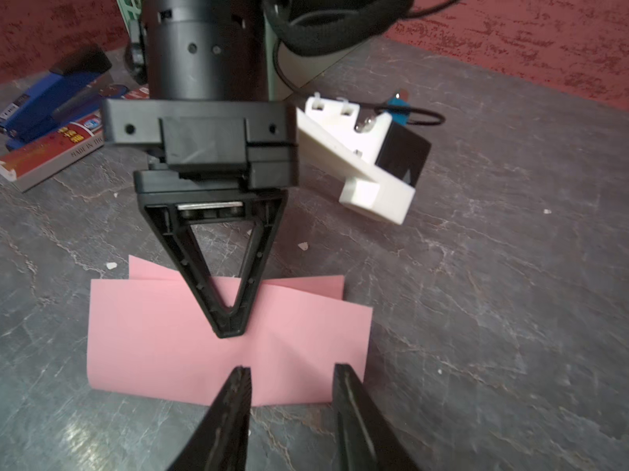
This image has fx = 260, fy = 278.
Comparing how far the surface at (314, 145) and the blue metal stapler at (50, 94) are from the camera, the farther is the blue metal stapler at (50, 94).
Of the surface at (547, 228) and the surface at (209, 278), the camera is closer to the surface at (209, 278).
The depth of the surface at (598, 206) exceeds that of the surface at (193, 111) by 211 mm.
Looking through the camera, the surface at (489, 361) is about 192 mm away.
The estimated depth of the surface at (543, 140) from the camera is 356 mm.
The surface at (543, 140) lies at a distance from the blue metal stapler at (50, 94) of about 589 mm.
